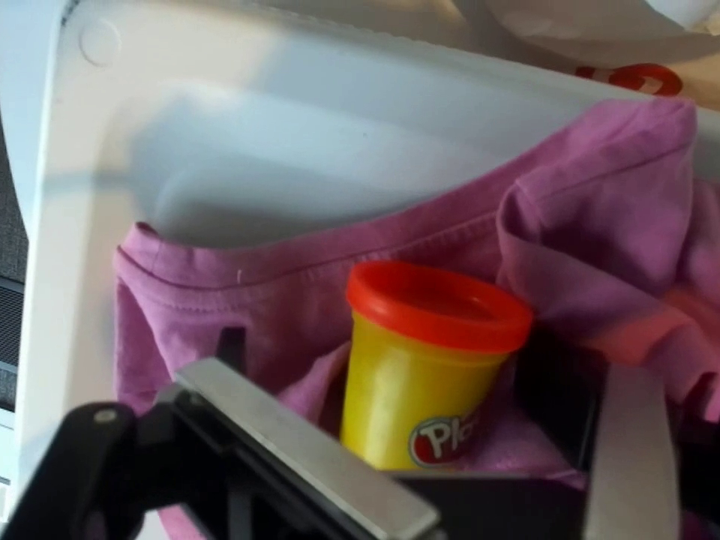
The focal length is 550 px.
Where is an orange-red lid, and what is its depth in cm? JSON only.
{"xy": [433, 304], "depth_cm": 14.4}
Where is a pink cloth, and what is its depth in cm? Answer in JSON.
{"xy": [617, 241], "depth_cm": 14.6}
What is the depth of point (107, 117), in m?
0.180
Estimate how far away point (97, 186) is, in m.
0.188
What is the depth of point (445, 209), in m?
0.165
